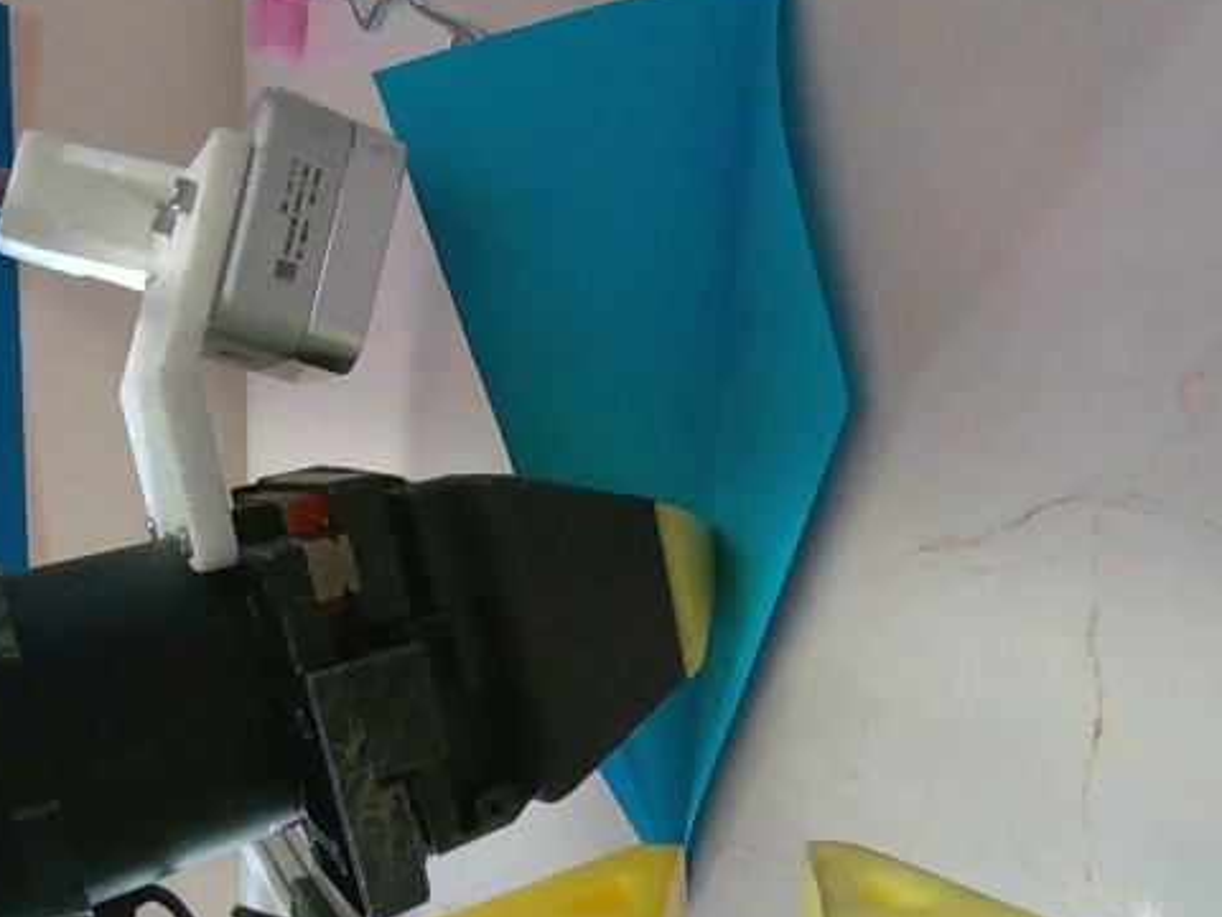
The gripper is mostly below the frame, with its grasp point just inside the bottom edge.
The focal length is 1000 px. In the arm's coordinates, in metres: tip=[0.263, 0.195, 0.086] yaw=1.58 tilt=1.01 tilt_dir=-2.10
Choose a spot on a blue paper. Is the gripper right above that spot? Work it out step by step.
Blue paper: pixel (596, 154)
Spot straight below the gripper: (1185, 772)
Gap right in the picture ≈ -0.107 m
Gap up in the picture ≈ 0.109 m
Picture right, in the arm's axes = (cos(yaw), sin(yaw)) = (cos(1.58), sin(1.58)) = (-0.009, 1.000)
Picture up, in the arm's axes = (-sin(yaw), cos(yaw)) = (-1.000, -0.009)
Move = gap right × picture right + gap up × picture up = -0.107 × (-0.009, 1.000) + 0.109 × (-1.000, -0.009) = (-0.108, -0.108) m
Target = tip + move = (0.263, 0.195) + (-0.108, -0.108) = (0.155, 0.087) m
Distance to move = √((-0.108)² + (-0.108)²) = 0.153 m
Lined up (within 0.02 m)? 0.153 ≥ 0.02, so no
